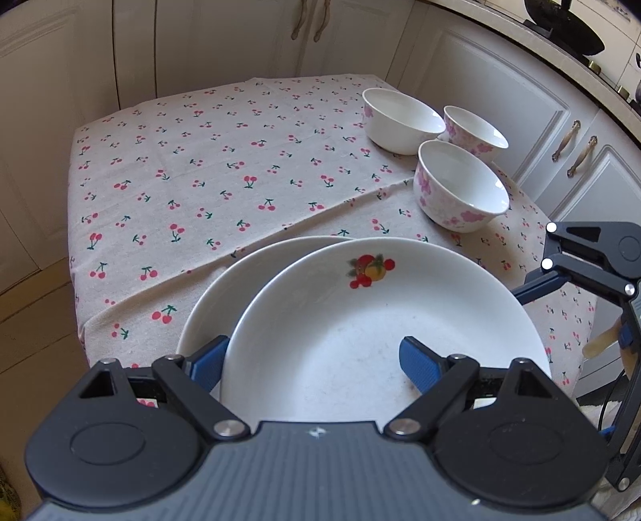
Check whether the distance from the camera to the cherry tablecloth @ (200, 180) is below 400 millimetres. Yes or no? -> Yes
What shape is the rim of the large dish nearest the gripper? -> round
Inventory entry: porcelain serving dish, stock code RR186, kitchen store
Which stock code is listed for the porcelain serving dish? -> RR186
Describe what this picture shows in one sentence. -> A black gripper with blue pads is next to two large white dishes on a table with a cherry-print cloth, with three smaller bowls or cups behind them and white kitchen cabinets around.
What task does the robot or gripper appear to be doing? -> handling dishes on a table
